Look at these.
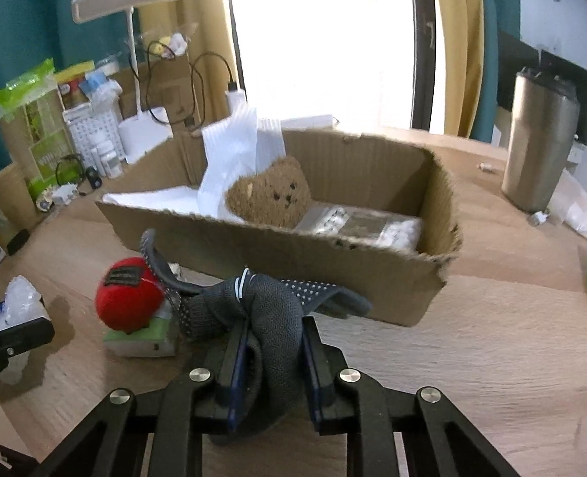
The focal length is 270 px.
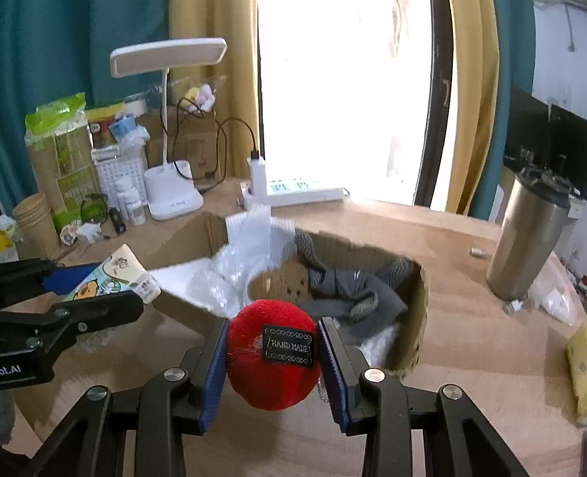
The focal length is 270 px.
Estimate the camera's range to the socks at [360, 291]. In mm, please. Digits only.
244
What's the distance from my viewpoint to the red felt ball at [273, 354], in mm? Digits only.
99
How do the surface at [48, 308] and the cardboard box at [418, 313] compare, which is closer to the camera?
cardboard box at [418, 313]
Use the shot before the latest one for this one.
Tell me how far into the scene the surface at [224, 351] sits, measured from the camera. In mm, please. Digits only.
91
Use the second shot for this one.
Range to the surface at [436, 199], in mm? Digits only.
1239
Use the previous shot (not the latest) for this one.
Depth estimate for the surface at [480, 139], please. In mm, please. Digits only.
815
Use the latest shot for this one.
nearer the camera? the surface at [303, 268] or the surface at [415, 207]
surface at [303, 268]
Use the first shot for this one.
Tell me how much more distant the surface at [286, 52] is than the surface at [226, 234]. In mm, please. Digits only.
1024
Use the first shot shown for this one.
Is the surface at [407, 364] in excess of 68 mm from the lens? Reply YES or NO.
YES
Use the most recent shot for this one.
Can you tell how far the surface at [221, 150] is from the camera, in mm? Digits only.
542
